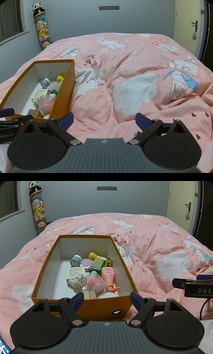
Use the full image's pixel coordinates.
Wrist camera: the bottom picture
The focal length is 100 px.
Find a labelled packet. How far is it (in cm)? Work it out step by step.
Location: (75, 272)
Edge pixels: (65, 274), (85, 270)
Size in the image = √((85 − 65)² + (274 − 270)²) = 20 px
Physical size ≈ 6.8 cm
Distance = focal length × physical size ÷ size in the image = 100 × 6.8 ÷ 20 = 34.0 cm
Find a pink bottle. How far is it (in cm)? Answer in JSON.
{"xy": [107, 273], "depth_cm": 32.5}
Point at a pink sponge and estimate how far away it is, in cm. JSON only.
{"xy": [95, 282], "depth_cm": 27.5}
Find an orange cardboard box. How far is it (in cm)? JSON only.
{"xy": [44, 265], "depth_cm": 21.3}
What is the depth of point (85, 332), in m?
0.05
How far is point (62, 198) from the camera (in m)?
1.48
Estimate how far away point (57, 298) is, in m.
0.27
